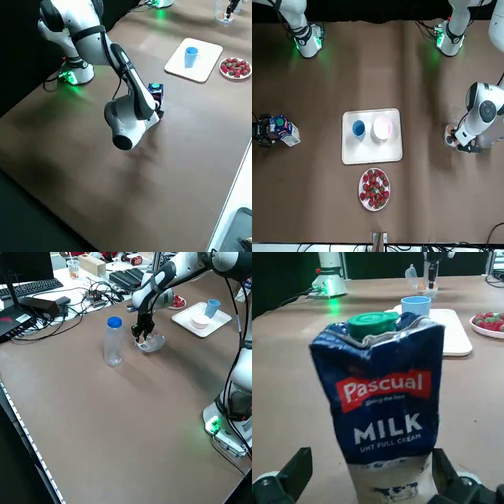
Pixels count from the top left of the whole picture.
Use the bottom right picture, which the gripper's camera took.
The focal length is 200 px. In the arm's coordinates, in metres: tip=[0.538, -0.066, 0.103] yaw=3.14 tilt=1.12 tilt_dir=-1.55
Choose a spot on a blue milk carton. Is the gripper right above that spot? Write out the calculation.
Blue milk carton: pixel (385, 404)
Going straight down, the gripper lands at: (373, 449)
Gap right in the picture ~ 0.012 m
Gap up in the picture ~ -0.013 m, ignoring height (the point only appears above the landing spot because of the viewpoint)
Picture right, in the arm's axes = (cos(yaw), sin(yaw)) = (cos(3.14), sin(3.14)) = (-1.000, 0.002)
Picture up, in the arm's axes = (-sin(yaw), cos(yaw)) = (-0.002, -1.000)
Move = gap right * picture right + gap up * picture up = 0.012 * (-1.000, 0.002) + (-0.013) * (-0.002, -1.000) = (-0.012, 0.013) m
Goal = tip + move = (0.538, -0.066) + (-0.012, 0.013) = (0.526, -0.053) m
Length of the move = sqrt((-0.012)**2 + 0.013**2) = 0.018 m
Lined up (within 0.02 m)? 0.018 < 0.02, so yes
